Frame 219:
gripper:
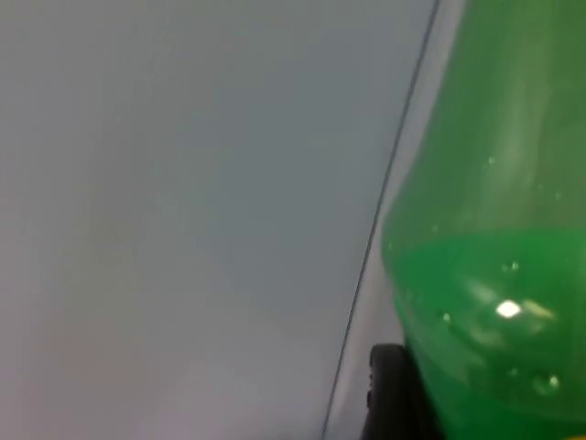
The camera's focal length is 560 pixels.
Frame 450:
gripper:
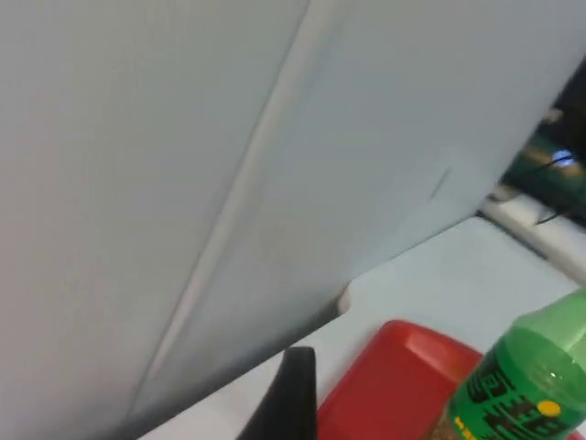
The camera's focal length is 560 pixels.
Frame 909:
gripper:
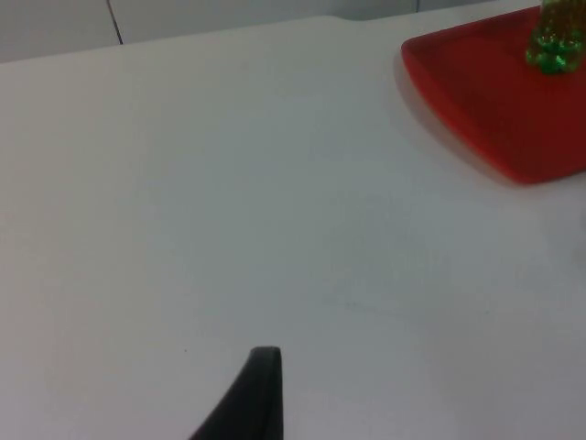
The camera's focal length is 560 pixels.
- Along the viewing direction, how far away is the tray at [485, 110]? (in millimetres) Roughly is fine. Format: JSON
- {"result_mm": 599}
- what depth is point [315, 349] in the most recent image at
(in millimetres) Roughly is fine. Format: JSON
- {"result_mm": 427}
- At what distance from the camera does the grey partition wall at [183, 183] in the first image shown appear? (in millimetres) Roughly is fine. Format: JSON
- {"result_mm": 292}
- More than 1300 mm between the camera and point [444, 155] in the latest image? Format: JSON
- {"result": false}
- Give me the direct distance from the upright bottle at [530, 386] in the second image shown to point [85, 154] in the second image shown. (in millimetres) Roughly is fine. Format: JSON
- {"result_mm": 247}
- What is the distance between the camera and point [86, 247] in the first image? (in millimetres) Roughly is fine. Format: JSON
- {"result_mm": 299}
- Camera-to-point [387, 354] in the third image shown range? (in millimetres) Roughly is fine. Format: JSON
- {"result_mm": 422}
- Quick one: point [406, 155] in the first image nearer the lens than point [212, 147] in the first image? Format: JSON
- {"result": false}
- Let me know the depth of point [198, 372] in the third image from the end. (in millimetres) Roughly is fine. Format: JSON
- {"result_mm": 393}
